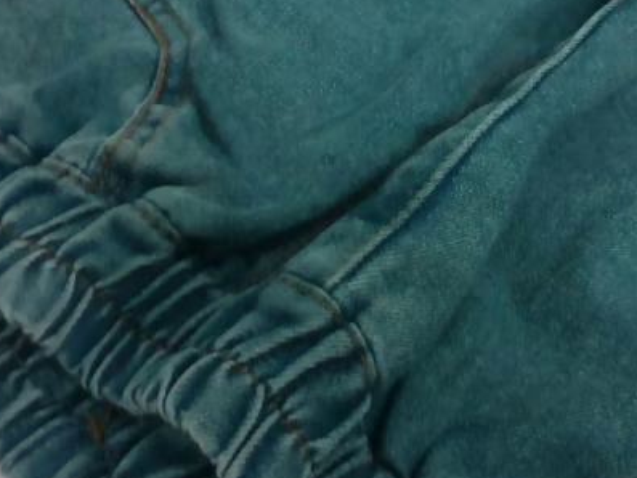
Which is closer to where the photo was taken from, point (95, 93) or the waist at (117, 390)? the waist at (117, 390)
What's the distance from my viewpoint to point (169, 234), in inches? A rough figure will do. approximately 9in
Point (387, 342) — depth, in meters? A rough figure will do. approximately 0.23m
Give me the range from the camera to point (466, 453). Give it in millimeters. approximately 232mm
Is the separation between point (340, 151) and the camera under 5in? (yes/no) no
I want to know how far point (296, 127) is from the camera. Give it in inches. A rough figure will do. approximately 11in
